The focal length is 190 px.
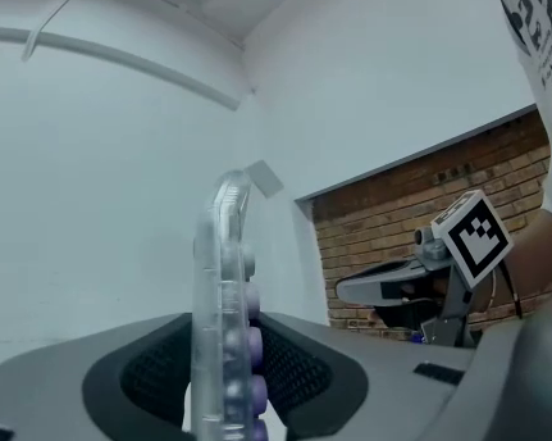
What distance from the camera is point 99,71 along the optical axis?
54.3 cm

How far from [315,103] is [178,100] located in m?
0.873

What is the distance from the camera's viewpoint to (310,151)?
3.908 ft

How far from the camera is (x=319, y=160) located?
1157 millimetres

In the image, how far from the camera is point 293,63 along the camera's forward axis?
133.9 cm

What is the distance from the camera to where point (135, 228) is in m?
0.580

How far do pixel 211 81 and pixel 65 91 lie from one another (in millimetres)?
933

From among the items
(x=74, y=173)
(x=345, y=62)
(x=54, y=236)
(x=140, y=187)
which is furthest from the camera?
(x=345, y=62)

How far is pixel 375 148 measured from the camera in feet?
3.312

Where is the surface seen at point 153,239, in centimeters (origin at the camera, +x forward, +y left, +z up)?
(62.8, 45.8, -7.2)

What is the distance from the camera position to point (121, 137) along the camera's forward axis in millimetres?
600

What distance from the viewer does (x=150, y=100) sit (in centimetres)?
75.5

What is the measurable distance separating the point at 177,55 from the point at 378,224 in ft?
5.396

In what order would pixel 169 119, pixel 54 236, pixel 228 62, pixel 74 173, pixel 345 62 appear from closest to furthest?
pixel 54 236, pixel 74 173, pixel 169 119, pixel 345 62, pixel 228 62

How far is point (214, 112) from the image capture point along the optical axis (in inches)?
44.12

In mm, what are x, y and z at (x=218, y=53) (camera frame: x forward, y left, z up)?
(1313, 410, 1455)

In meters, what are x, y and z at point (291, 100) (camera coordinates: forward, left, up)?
(1.309, -0.145, 0.866)

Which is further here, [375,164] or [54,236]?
[375,164]

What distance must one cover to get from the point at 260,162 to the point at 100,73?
100.2 cm

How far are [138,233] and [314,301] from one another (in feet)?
3.253

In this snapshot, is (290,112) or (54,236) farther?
(290,112)

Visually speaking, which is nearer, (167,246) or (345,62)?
(167,246)

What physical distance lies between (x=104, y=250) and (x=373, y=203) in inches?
52.70
